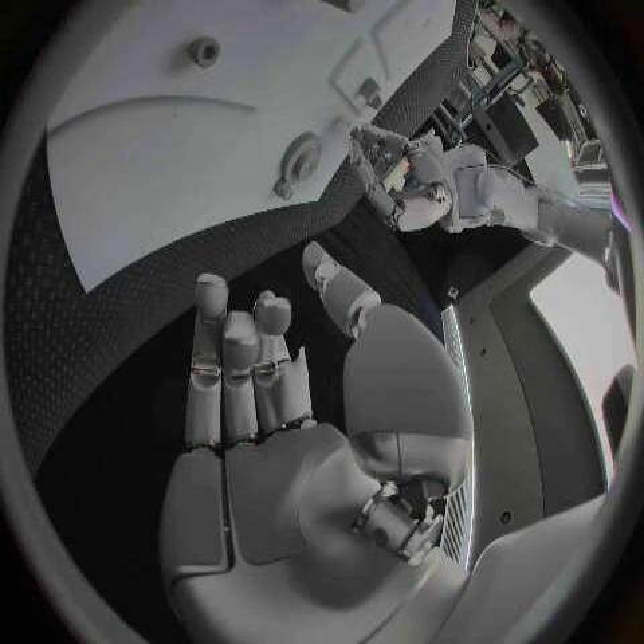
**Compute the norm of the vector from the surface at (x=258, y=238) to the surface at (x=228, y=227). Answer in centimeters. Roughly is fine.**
9

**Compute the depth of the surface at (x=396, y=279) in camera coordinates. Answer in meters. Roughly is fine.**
1.82

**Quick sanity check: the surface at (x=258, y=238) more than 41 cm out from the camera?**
No

